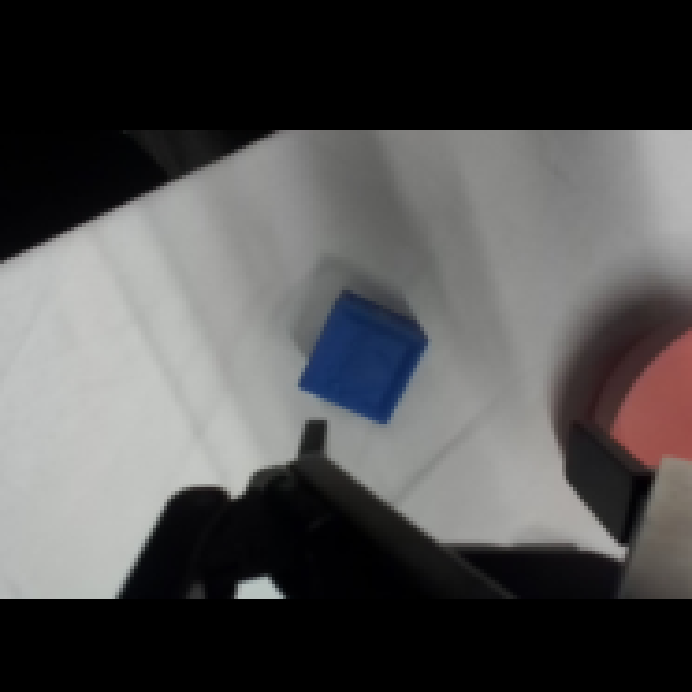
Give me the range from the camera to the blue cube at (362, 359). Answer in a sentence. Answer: By my estimate, the blue cube at (362, 359) is 25.1 cm from the camera.
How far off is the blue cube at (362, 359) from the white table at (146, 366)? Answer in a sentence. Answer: A string stretched from the white table at (146, 366) to the blue cube at (362, 359) would measure 15.8 cm.
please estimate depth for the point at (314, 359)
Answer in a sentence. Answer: From the lens, the point at (314, 359) is about 25.2 cm away.
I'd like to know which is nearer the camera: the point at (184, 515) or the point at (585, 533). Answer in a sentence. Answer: In this photo, of the point at (184, 515) and the point at (585, 533), the one closer to the camera is the point at (184, 515).
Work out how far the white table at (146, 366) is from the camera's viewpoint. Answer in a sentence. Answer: The white table at (146, 366) lies at roughly 31.2 cm from the camera.
